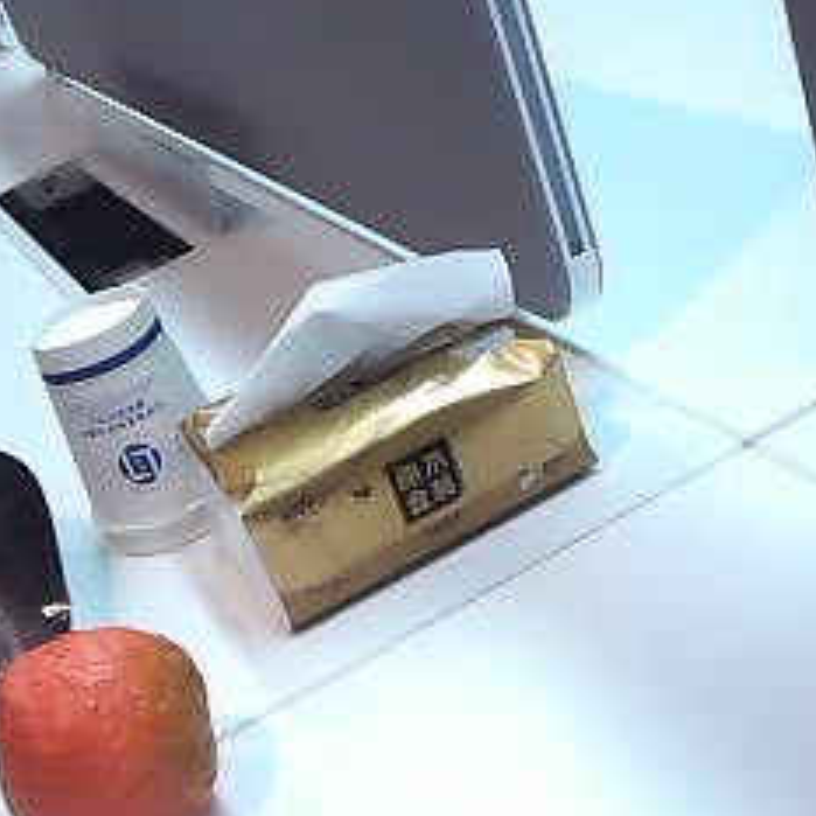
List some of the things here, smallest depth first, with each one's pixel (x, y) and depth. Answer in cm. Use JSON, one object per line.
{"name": "gold tissue pack", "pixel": [330, 499], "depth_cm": 57.4}
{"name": "white paper cup", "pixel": [120, 390], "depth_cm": 65.7}

